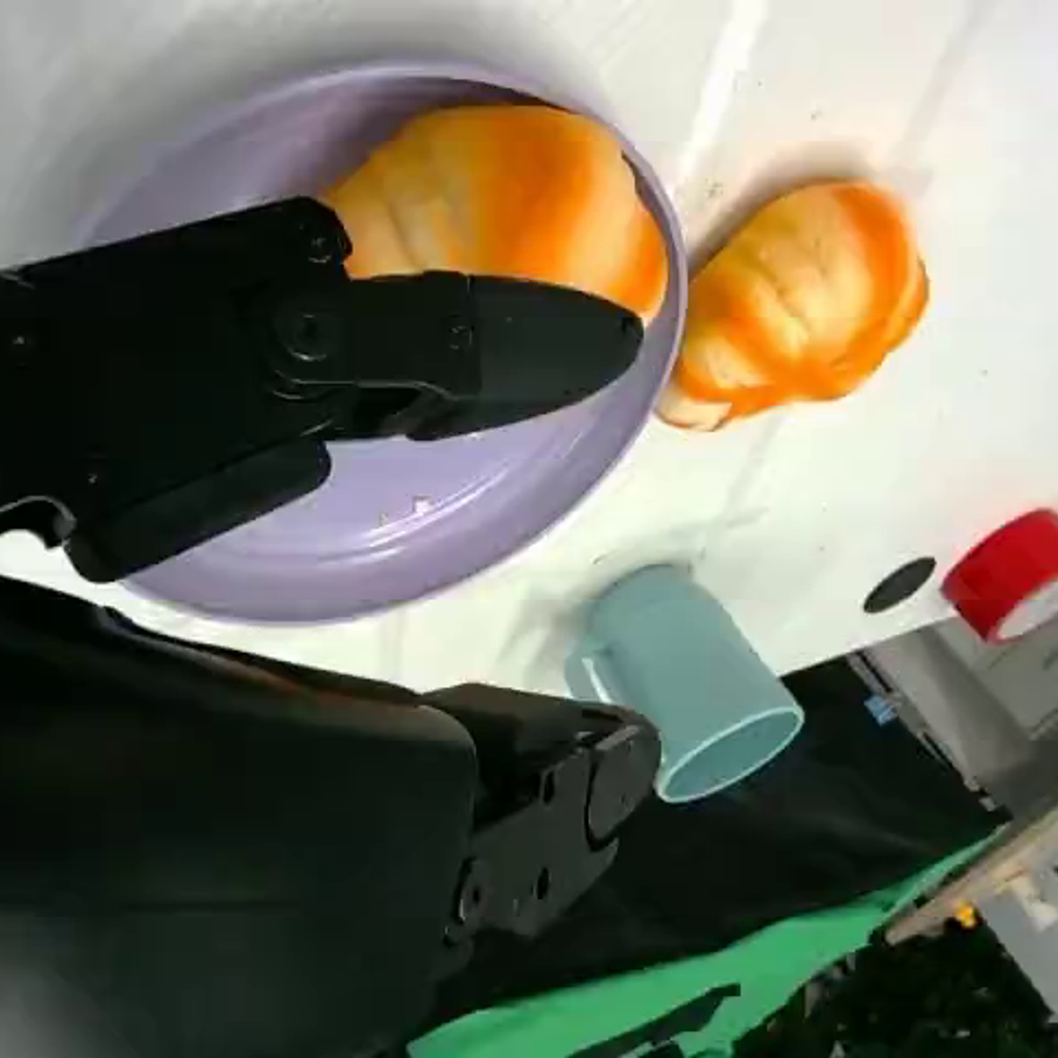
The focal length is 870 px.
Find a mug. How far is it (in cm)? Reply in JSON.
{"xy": [693, 684], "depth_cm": 39.1}
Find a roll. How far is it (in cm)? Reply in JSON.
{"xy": [508, 197], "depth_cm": 19.3}
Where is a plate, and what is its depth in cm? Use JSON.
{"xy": [452, 519], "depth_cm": 32.1}
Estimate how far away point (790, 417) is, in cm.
38.2
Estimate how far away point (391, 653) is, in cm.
38.9
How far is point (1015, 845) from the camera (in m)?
1.668
